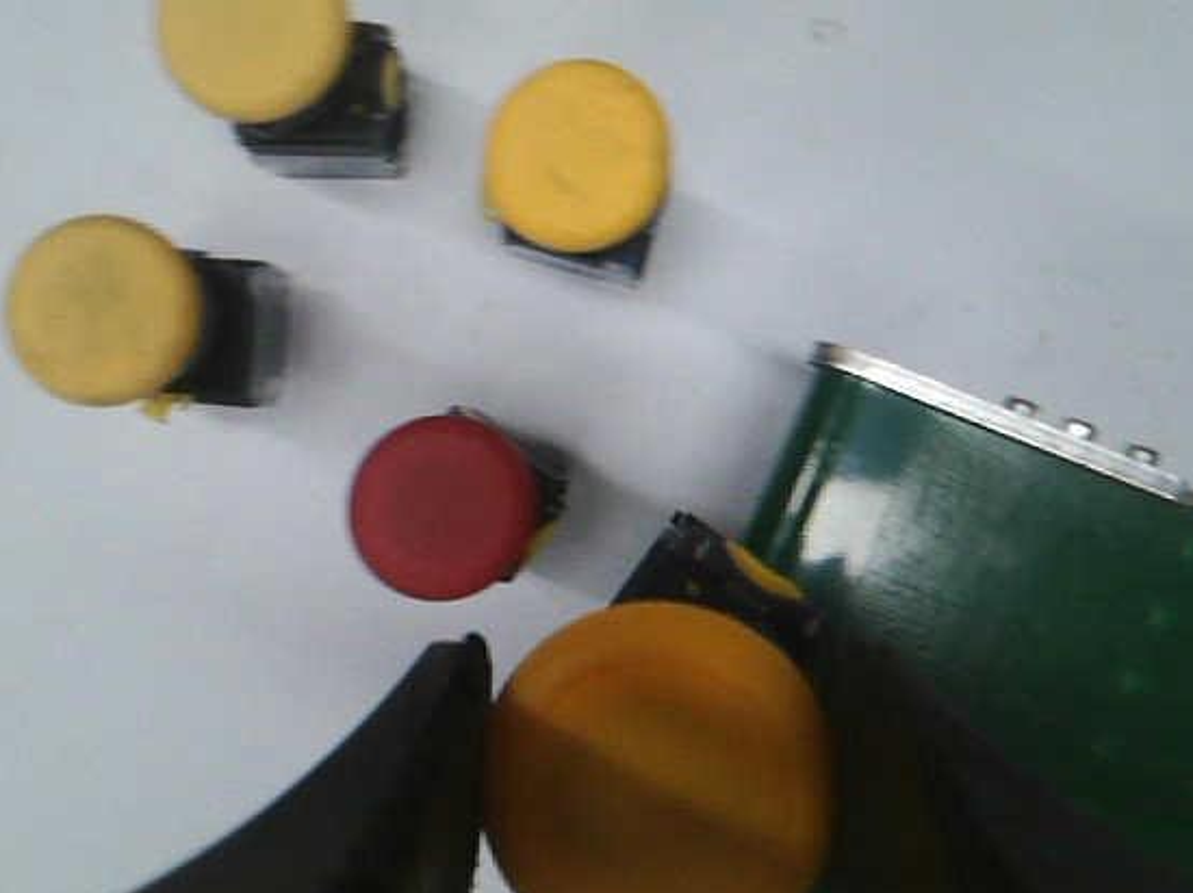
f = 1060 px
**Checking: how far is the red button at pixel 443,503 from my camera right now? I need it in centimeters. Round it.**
Around 22 centimetres.

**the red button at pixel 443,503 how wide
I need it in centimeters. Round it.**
Looks like 4 centimetres.

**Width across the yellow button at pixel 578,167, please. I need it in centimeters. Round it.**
roughly 4 centimetres

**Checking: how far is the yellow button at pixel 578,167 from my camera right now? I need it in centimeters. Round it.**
22 centimetres.

